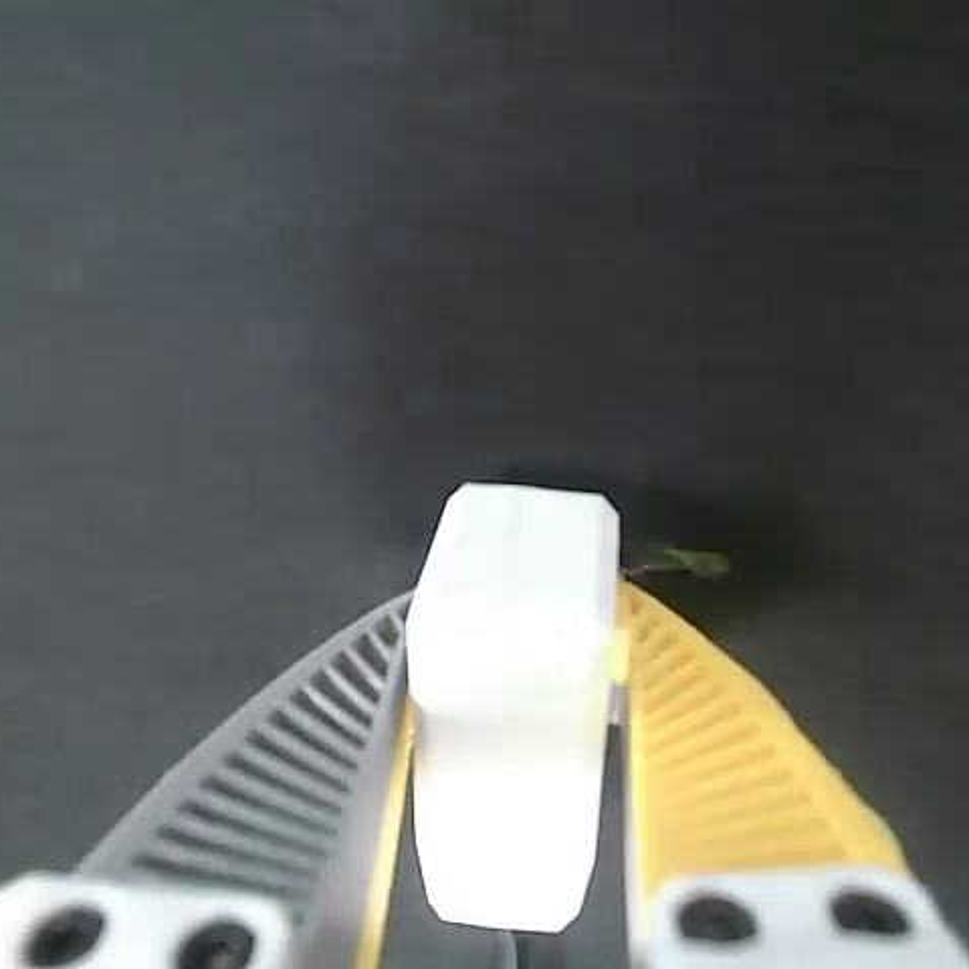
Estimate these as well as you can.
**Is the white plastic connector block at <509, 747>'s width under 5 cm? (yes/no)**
yes

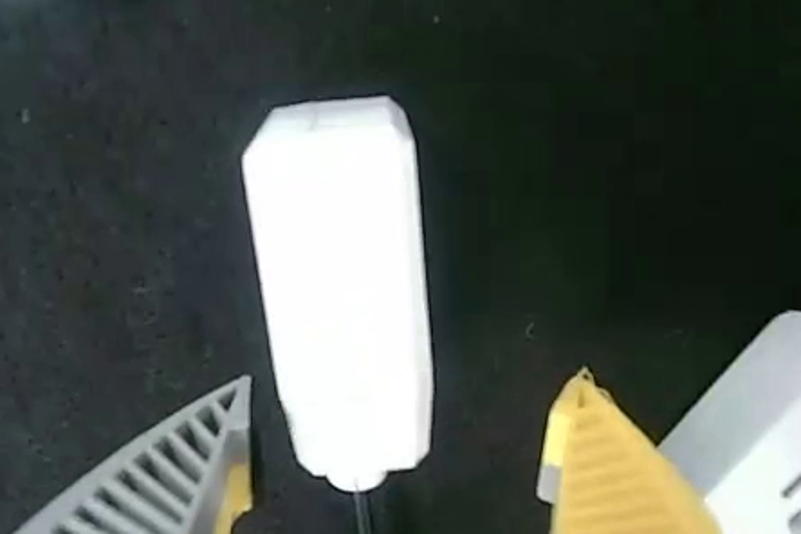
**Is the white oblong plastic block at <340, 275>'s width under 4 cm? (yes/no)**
yes

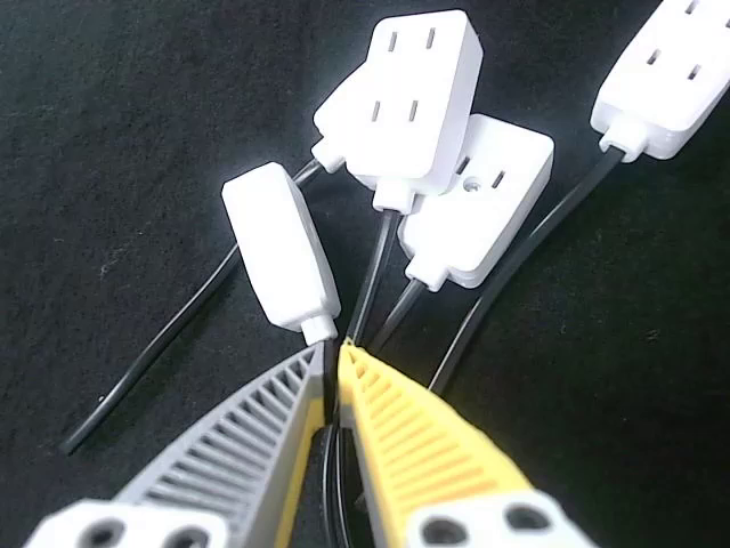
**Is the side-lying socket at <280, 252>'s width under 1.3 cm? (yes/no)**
no

